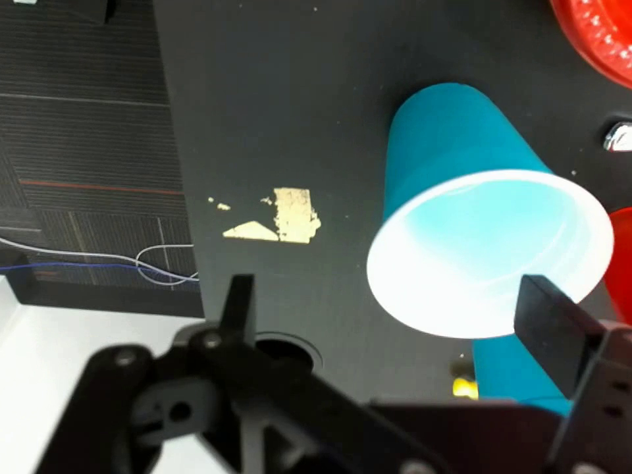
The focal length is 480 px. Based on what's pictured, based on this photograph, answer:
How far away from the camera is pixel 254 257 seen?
38.0cm

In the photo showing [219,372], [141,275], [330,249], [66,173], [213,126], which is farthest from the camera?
[141,275]

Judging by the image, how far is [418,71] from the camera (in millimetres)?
278

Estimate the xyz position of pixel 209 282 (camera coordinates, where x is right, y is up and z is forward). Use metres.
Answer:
(-0.089, -0.038, 0.400)

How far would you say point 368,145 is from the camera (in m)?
0.31

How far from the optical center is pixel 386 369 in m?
0.48

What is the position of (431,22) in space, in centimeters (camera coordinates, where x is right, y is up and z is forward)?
(6.1, 11.4, 26.1)

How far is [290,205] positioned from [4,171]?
1.13 meters

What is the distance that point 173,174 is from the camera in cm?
117.4

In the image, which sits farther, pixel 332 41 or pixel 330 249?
pixel 330 249

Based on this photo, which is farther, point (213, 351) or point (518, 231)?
point (518, 231)

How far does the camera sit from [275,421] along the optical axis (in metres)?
0.09

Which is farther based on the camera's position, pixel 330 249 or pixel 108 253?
pixel 108 253

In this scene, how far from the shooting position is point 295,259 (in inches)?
14.99

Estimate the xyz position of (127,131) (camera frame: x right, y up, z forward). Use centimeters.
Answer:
(-43.7, 24.3, 110.1)

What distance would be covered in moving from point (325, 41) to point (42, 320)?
132.4 cm

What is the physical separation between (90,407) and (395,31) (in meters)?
0.24

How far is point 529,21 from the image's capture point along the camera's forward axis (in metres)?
0.26

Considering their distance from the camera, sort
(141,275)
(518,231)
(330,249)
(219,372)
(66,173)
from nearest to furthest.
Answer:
1. (219,372)
2. (518,231)
3. (330,249)
4. (66,173)
5. (141,275)

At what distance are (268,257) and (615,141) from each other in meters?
0.24

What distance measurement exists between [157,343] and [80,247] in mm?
349

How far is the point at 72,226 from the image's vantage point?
128.7cm

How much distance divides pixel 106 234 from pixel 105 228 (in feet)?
0.06
